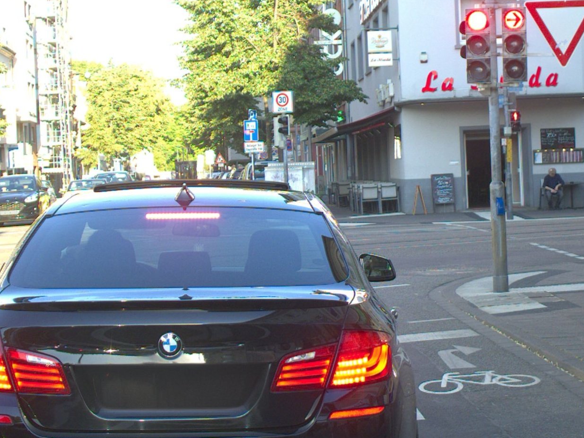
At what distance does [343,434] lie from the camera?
219 inches

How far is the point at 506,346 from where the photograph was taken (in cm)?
1319

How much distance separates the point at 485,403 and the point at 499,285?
9017mm

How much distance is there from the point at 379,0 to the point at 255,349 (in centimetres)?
5058

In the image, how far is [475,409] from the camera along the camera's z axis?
10.1 metres

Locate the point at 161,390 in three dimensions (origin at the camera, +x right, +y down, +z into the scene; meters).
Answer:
(-0.46, 0.60, 5.69)

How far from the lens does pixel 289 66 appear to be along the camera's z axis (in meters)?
50.4

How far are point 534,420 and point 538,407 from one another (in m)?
0.52

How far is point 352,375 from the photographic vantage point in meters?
5.68

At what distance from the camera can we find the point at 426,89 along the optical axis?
4673 centimetres

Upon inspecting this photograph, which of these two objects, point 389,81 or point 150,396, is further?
point 389,81

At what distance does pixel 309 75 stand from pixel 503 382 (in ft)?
127

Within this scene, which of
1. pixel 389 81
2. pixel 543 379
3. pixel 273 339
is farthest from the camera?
pixel 389 81

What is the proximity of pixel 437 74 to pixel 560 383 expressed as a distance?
36367 mm

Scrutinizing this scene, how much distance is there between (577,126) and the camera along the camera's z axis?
154 feet

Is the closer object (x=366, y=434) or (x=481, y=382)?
(x=366, y=434)

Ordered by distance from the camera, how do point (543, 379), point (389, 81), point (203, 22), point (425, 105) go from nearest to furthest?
point (543, 379)
point (425, 105)
point (203, 22)
point (389, 81)

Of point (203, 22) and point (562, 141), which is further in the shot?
point (203, 22)

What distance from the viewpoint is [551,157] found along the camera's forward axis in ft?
154

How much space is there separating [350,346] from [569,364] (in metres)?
6.28

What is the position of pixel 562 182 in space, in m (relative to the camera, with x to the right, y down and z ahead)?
(7.70, -1.03, 46.25)

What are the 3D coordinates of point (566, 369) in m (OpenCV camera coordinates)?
(1.96, 1.07, 11.60)

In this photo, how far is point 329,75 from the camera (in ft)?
164
